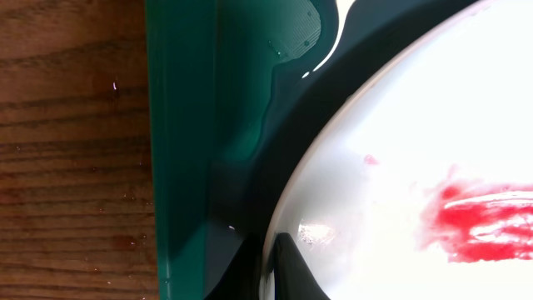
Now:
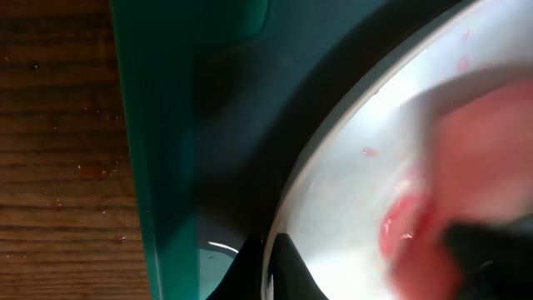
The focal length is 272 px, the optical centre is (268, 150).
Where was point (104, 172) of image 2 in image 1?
[133, 244]
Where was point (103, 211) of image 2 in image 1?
[129, 275]
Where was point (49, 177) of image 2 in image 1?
[91, 248]
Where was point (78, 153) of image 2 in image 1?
[116, 230]
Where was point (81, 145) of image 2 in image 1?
[118, 224]
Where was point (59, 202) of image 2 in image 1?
[96, 268]
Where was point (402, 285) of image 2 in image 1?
out of view
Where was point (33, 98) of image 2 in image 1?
[89, 191]
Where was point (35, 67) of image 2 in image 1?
[94, 170]
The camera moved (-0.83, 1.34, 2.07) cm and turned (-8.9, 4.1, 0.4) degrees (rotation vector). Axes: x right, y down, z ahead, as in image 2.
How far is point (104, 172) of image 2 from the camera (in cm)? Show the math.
In image 1: (133, 244)
Lens distortion: small
With the camera's turn undone = (133, 244) rotated by (8.9, -4.1, -0.4) degrees = (115, 202)
Parallax in y = 202 - 172 = 30 px
Pixels from centre = 202 - 150 = 52 px
Depth = (focal length × move down - pixels from centre × move ahead) / parallax = (272 × 1.34 - 52 × 2.07) / 30 = (364.48 - 107.64) / 30 = 256.84 / 30 = 8.6 cm
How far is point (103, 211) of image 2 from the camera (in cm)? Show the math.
In image 1: (129, 275)
Lens distortion: small
With the camera's turn undone = (129, 275) rotated by (8.9, -4.1, -0.4) degrees = (113, 232)
Parallax in y = 232 - 211 = 21 px
Pixels from centre = 232 - 150 = 82 px
Depth = (focal length × move down - pixels from centre × move ahead) / parallax = (272 × 1.34 - 82 × 2.07) / 21 = (364.48 - 169.74) / 21 = 194.74 / 21 = 9.3 cm
